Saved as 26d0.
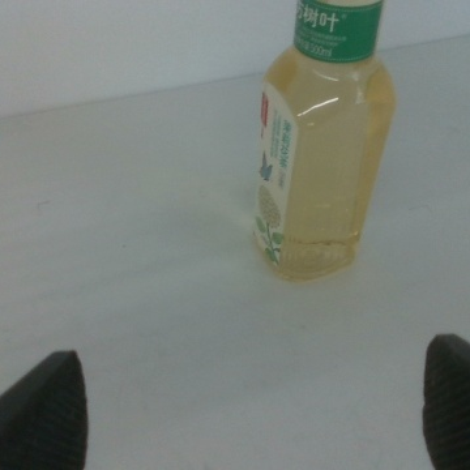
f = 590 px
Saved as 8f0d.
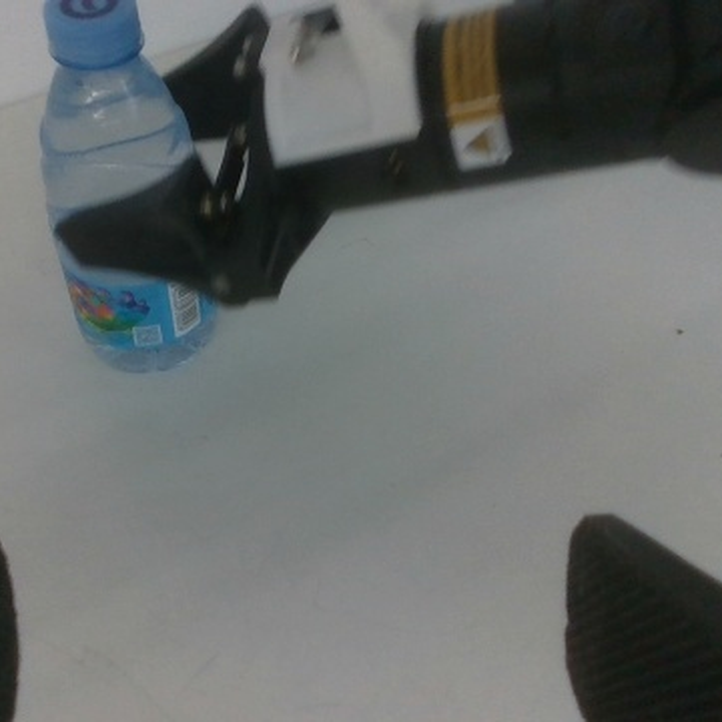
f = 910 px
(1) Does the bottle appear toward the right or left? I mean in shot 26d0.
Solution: right
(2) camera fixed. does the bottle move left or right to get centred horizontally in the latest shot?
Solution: right
